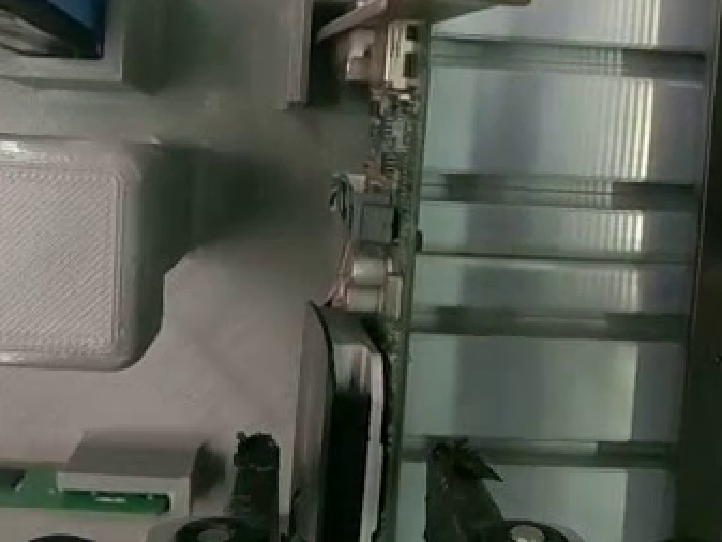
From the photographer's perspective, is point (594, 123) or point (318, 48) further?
point (594, 123)

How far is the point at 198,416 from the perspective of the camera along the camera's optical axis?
9.83 inches

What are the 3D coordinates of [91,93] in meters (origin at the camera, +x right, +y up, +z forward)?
(-0.076, 0.050, 0.232)

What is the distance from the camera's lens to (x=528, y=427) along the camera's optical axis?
0.863 feet

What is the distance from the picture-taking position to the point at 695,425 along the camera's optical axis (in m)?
0.251

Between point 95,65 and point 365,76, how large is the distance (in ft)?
0.213

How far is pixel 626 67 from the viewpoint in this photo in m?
0.248

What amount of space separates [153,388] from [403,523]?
0.087m

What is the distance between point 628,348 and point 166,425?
0.460 ft

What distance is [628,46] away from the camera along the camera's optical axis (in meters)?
0.247

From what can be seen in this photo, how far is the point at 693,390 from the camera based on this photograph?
9.80 inches

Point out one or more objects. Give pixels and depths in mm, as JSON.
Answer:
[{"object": "gpu", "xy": [363, 309], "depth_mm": 180}]

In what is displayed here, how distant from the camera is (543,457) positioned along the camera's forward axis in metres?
0.265

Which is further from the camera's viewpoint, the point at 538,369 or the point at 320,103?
the point at 538,369

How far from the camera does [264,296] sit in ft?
0.807

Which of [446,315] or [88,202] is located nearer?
[88,202]

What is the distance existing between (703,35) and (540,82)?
50mm

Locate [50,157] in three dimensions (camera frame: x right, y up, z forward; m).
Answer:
(-0.037, 0.014, 0.099)
